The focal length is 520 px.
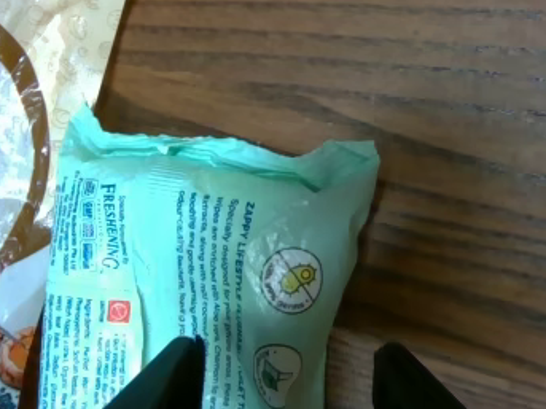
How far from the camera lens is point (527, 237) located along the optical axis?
0.377ft

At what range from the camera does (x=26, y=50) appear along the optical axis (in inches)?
5.29

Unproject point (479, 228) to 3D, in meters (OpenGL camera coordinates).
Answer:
(0.048, -0.005, -0.118)

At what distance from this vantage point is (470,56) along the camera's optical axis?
117mm

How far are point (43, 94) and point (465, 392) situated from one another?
0.422ft

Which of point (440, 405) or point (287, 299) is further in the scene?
point (287, 299)

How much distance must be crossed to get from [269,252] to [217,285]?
0.01 metres

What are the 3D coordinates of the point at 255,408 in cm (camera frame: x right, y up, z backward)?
(-0.4, -4.3, -11.0)

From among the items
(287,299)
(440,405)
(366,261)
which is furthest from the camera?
(366,261)

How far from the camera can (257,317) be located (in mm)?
106

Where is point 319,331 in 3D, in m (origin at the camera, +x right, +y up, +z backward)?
(0.010, -0.026, -0.109)

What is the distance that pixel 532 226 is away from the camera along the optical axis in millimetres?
115

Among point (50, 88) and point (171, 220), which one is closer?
point (171, 220)

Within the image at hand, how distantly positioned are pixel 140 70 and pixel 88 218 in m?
0.05

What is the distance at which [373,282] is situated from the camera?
0.411 feet

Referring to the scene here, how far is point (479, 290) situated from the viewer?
0.12 metres

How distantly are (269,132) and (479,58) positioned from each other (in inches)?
2.11

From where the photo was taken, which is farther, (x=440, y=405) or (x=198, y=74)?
(x=198, y=74)

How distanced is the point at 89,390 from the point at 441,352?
0.08 m

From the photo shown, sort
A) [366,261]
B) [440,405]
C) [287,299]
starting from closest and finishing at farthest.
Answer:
[440,405], [287,299], [366,261]

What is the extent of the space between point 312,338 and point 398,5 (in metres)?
0.08

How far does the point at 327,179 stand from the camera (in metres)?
0.11

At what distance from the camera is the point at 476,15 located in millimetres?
117
